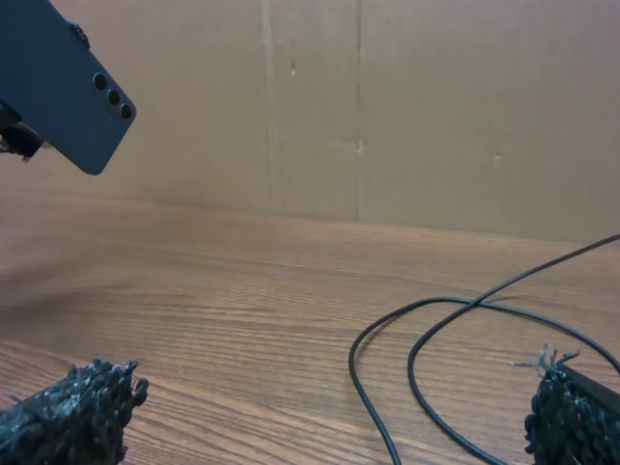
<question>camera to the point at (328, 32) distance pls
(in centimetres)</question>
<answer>About 56.1 cm from the camera.</answer>
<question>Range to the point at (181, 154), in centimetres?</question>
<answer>73.3 cm, roughly.</answer>
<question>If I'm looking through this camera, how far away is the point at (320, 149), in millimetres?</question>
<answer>Its depth is about 633 mm.</answer>
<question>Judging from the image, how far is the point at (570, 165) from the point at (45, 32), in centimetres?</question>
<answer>Roughly 56.1 cm.</answer>
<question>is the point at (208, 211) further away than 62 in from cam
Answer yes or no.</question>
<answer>No</answer>
